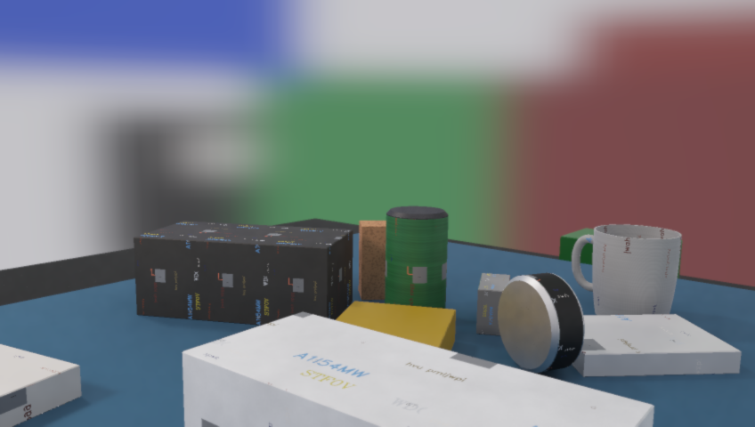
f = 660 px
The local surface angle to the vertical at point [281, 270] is 0°.
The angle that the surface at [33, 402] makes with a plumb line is 0°.
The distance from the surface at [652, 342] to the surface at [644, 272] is 11.4 cm.
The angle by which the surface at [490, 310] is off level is 90°.
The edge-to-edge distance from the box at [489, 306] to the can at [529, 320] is 3.8 cm.
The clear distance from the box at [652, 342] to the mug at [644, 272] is 2.0 cm.
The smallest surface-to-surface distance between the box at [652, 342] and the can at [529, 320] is 0.7 cm.
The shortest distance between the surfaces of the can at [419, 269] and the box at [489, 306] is 3.5 cm.
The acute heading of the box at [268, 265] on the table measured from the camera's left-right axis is 12°.
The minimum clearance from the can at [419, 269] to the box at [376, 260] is 4.9 cm.
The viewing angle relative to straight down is 81°.
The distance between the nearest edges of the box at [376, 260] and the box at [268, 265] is 1.2 cm.
